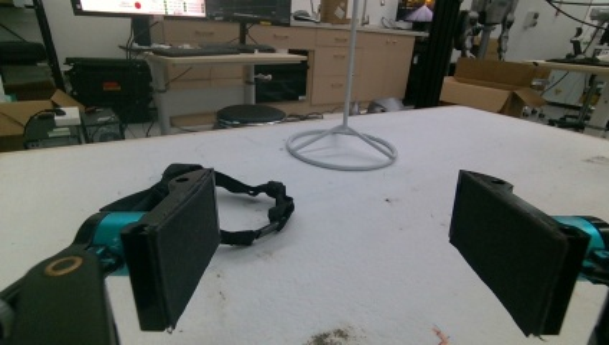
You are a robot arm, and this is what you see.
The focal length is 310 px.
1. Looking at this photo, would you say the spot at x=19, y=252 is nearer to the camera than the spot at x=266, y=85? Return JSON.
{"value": true}
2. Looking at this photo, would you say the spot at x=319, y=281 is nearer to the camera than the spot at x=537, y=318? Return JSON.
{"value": false}
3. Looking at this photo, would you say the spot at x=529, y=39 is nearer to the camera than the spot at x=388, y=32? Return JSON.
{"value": false}
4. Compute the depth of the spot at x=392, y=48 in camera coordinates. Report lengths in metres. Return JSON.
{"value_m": 3.10}
